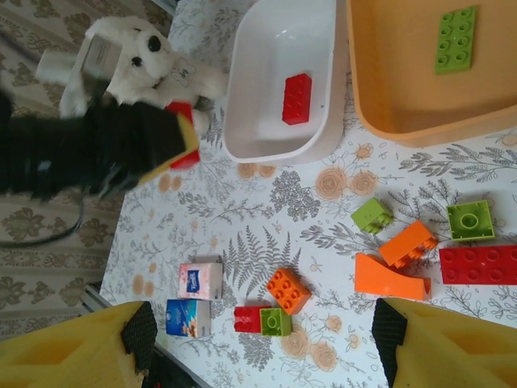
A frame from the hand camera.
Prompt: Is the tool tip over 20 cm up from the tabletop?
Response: yes

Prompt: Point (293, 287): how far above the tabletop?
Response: 2.0 cm

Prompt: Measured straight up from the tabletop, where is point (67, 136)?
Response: 27.1 cm

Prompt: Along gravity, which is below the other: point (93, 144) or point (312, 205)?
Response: point (312, 205)

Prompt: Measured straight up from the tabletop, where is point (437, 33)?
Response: 0.0 cm

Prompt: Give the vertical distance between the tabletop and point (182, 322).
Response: 2.8 cm

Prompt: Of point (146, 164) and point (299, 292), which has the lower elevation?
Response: point (299, 292)

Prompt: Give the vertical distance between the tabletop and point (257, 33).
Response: 4.4 cm

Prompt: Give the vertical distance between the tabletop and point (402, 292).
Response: 3.1 cm

